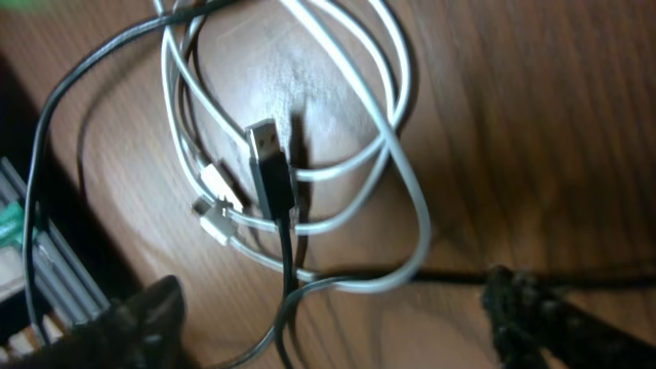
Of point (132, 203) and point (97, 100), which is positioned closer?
point (97, 100)

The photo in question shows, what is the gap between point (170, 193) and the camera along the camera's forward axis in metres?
0.180

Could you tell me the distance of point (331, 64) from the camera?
12.6 cm

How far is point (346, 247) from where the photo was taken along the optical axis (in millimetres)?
155

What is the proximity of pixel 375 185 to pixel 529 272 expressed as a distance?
0.069 meters

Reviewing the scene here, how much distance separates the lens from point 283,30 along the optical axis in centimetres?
12.8

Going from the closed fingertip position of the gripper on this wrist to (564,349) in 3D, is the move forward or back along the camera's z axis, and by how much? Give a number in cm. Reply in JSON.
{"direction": "back", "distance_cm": 3.4}

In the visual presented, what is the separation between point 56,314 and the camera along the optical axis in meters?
0.239

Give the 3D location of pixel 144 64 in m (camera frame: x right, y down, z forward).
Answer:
(-0.085, -0.056, 0.155)

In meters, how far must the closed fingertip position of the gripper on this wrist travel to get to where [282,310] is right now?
0.094

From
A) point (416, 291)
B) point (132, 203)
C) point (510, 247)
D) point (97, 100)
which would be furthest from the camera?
point (132, 203)

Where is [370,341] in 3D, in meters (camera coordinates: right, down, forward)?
(0.024, 0.082, 0.171)

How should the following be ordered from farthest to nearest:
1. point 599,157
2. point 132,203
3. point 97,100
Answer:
point 132,203
point 97,100
point 599,157

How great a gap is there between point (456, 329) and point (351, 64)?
125 millimetres

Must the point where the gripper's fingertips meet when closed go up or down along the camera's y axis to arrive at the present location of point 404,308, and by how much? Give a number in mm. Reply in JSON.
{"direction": "down", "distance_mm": 24}

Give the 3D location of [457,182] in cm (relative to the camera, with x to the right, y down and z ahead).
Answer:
(5.1, 0.0, 12.7)

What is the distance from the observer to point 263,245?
6.75 inches

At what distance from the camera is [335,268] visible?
0.529 ft

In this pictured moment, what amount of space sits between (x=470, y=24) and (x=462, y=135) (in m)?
0.037

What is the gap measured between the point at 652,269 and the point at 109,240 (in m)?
0.273

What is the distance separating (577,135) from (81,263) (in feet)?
0.872

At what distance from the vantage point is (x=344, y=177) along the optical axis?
0.142 m

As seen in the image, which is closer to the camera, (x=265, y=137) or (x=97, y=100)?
(x=265, y=137)

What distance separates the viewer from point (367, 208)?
14.4cm

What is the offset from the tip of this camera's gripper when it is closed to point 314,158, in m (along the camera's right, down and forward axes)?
(-0.004, -0.045, 0.049)

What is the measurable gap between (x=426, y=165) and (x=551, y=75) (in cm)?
4.9

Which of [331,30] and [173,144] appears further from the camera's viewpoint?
[173,144]
